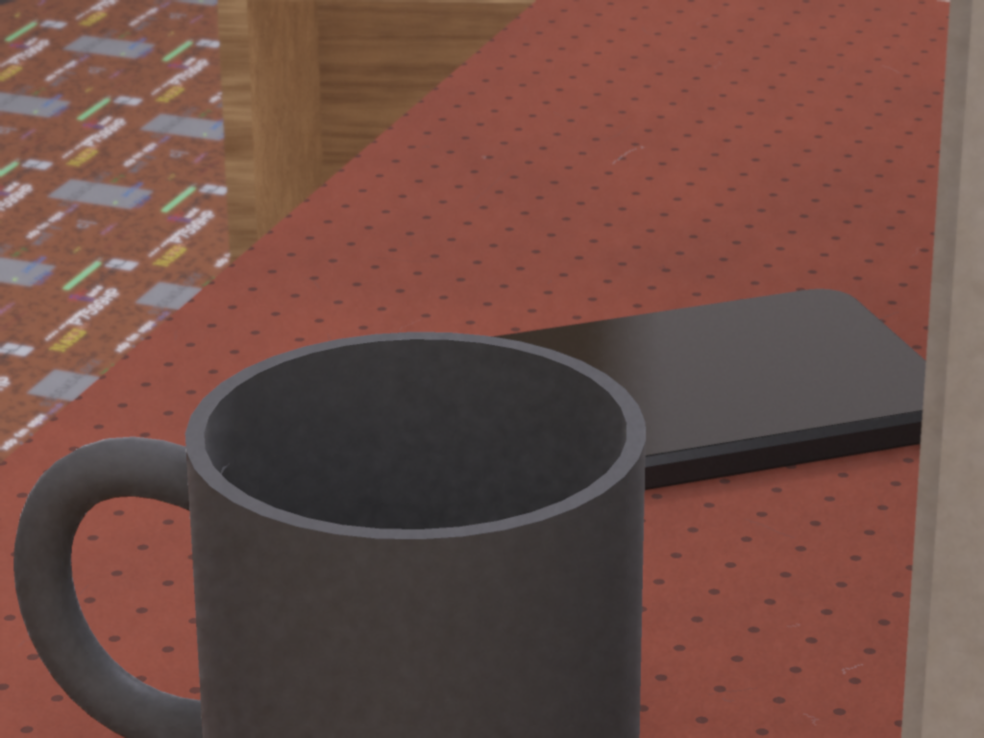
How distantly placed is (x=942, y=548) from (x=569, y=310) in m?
0.395

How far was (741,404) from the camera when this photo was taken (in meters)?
0.636

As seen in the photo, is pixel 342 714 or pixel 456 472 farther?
pixel 456 472

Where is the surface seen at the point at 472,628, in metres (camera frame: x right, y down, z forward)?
(-0.003, 0.039, 0.431)

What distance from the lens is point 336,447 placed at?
0.491 meters

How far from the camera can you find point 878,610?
57.0cm

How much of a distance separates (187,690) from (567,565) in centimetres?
13.4

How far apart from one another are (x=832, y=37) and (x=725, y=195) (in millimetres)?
136

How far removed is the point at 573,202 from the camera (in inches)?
30.15

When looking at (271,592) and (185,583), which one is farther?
(185,583)

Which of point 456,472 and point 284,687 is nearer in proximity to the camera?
point 284,687

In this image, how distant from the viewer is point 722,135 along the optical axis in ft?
2.660

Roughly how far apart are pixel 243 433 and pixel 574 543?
0.228 ft

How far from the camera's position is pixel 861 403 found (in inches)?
25.04

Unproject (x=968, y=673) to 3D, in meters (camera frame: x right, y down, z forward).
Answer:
(0.052, 0.033, 0.315)

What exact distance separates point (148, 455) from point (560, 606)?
78 millimetres

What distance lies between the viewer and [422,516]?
501 mm

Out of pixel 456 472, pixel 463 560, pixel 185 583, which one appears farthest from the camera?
pixel 185 583

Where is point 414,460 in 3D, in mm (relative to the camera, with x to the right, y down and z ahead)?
(-13, 16, 496)

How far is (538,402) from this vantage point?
1.588 feet

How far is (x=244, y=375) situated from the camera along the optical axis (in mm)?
474

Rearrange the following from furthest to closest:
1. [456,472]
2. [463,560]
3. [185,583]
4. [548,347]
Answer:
[548,347] → [185,583] → [456,472] → [463,560]

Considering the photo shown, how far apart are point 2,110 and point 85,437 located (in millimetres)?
2490
